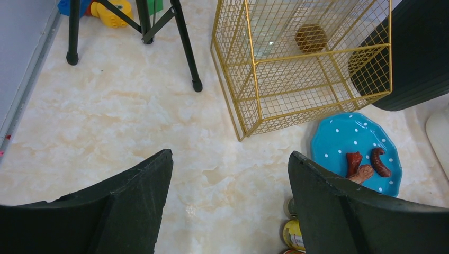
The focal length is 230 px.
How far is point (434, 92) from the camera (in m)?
0.433
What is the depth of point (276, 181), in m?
0.420
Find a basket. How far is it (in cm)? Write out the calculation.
Pixel: (281, 85)
Endpoints: (216, 70), (391, 70)
Apparent size = 391 - 216 = 175 px
Actual size ≈ 33.8 cm
Depth = focal length × actual size / apparent size = 230 × 33.8 / 175 = 44.4 cm
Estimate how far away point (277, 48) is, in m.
0.522
